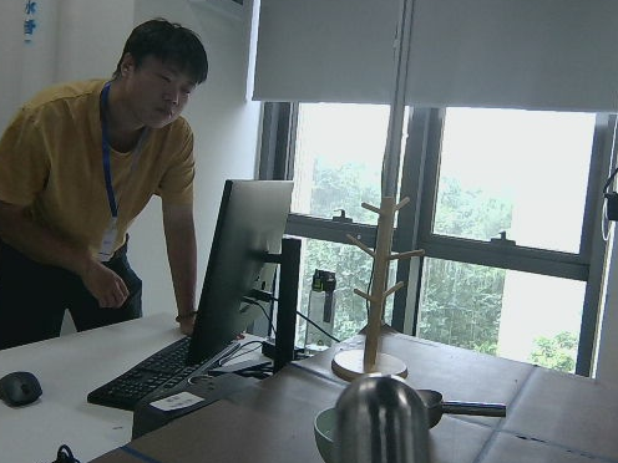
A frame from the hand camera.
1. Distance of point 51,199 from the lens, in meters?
About 1.45 meters from the camera.
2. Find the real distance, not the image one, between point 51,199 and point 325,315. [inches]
approx 29 inches
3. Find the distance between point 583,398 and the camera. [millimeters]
Somewhere near 1087 millimeters.
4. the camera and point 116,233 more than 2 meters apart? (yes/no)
no
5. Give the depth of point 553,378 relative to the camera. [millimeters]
It's 1189 millimeters away.
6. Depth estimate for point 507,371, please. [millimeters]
Somewhere near 1212 millimeters.
